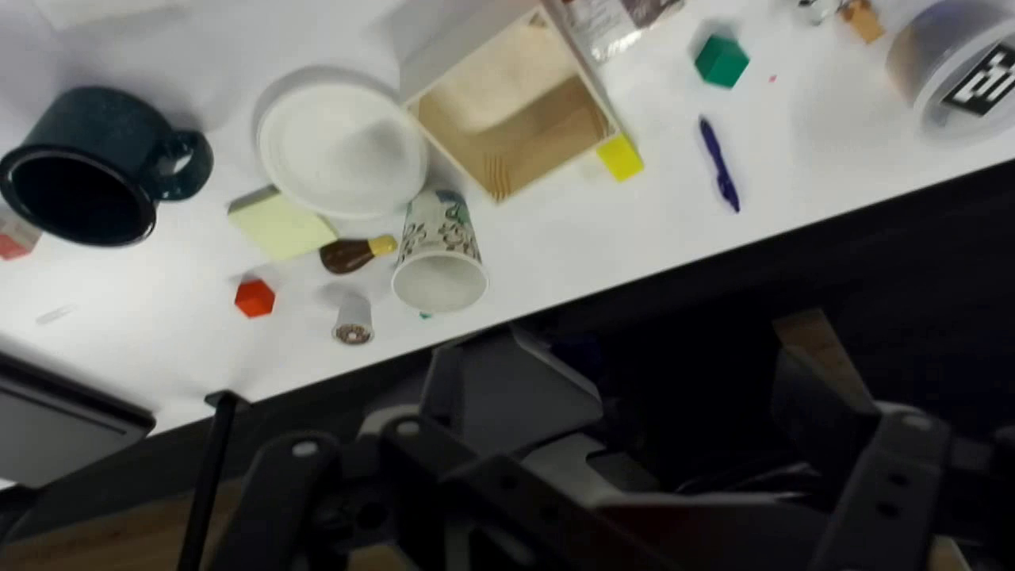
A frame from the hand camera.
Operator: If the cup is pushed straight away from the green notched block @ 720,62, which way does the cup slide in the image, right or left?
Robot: left
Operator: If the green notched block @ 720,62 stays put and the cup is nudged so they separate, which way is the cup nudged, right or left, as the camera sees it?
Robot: left
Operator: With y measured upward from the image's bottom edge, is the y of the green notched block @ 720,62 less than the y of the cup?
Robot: no
